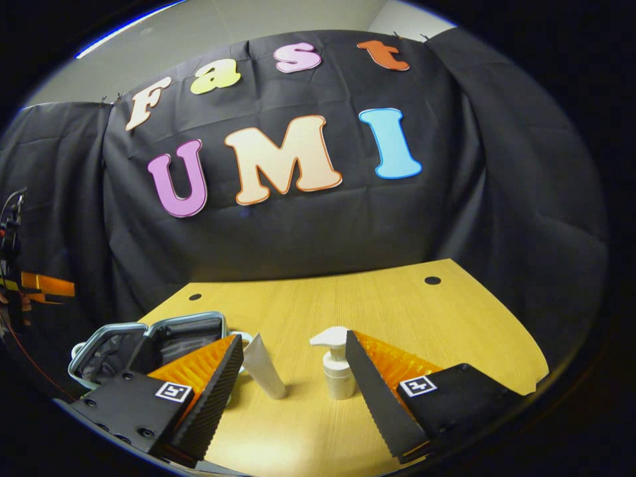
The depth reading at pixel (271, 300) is 64.2 cm.
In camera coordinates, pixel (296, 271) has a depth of 78.8 cm.
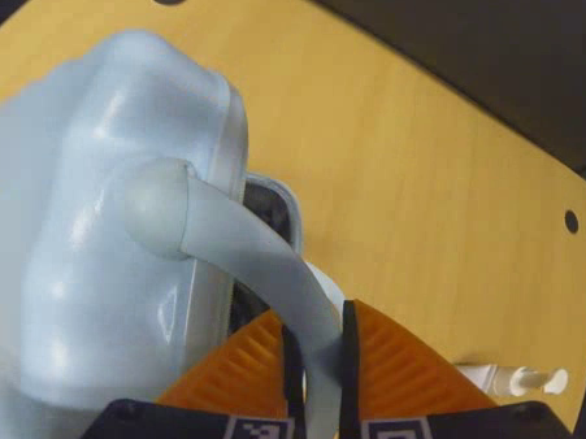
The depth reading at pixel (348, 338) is 12.5 cm.
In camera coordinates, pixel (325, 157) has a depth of 49.9 cm.
